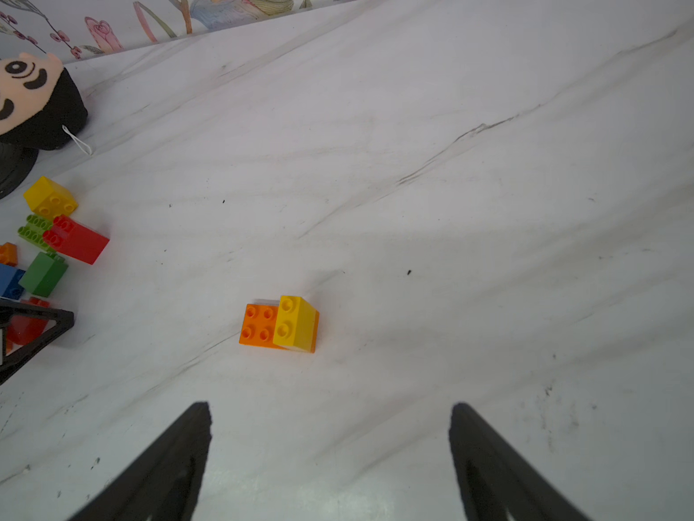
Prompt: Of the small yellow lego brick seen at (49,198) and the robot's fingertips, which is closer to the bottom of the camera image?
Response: The robot's fingertips are nearer the bottom of the camera image than the small yellow lego brick seen at (49,198).

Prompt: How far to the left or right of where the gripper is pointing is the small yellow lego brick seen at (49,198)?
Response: Just about 32.6 cm to the left.

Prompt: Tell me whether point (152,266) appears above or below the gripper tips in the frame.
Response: Point (152,266) appears above the gripper tips in the frame.

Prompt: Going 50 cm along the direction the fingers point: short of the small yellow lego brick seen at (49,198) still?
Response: No

